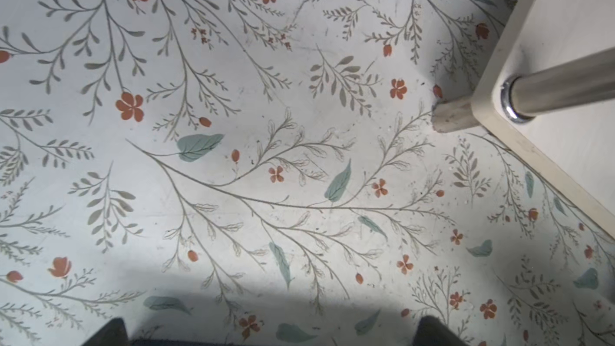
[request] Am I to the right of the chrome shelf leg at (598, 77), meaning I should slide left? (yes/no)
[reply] No
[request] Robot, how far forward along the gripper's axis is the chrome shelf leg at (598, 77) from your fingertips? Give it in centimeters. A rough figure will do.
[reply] 9 centimeters
